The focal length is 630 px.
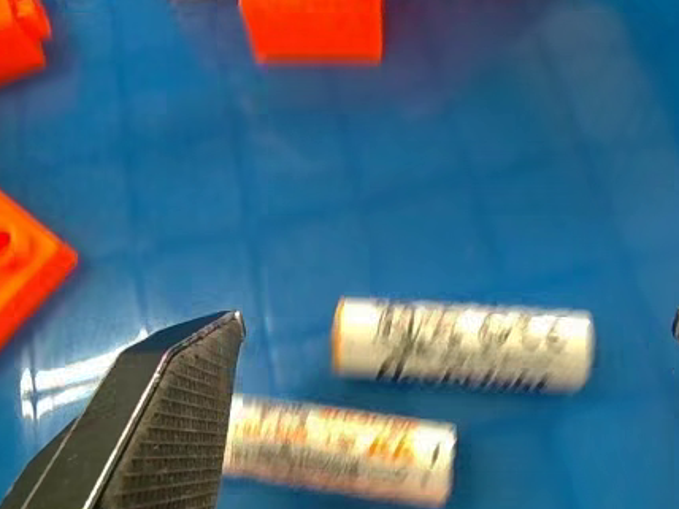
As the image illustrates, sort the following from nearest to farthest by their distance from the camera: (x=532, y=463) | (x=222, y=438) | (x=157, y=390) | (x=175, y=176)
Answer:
(x=157, y=390), (x=222, y=438), (x=532, y=463), (x=175, y=176)

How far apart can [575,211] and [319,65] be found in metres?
0.07

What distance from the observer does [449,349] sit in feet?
0.38

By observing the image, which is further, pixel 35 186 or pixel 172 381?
pixel 35 186

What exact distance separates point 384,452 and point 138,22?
123 mm

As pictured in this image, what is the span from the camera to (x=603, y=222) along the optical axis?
133mm

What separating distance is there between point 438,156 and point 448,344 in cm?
4.7

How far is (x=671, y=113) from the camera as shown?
0.14 metres

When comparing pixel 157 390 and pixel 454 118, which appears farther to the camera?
pixel 454 118

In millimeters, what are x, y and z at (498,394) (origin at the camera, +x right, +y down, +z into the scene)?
(31, 27, 119)

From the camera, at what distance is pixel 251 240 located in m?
0.14

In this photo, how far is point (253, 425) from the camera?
4.55 inches

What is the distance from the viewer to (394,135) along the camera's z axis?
0.479ft

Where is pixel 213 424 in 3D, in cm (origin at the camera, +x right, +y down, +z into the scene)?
(-1.7, 2.4, 8.6)

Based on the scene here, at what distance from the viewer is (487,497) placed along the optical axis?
0.11m

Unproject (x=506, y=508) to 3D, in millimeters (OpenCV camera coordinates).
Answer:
(30, 46, 109)

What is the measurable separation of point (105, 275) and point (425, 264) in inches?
2.68

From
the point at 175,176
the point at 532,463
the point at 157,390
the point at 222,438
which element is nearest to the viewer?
the point at 157,390

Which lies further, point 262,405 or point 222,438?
point 262,405

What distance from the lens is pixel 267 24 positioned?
14.7 centimetres

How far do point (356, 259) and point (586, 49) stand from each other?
78 millimetres

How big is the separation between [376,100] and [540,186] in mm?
43

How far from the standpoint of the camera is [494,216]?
5.34 inches
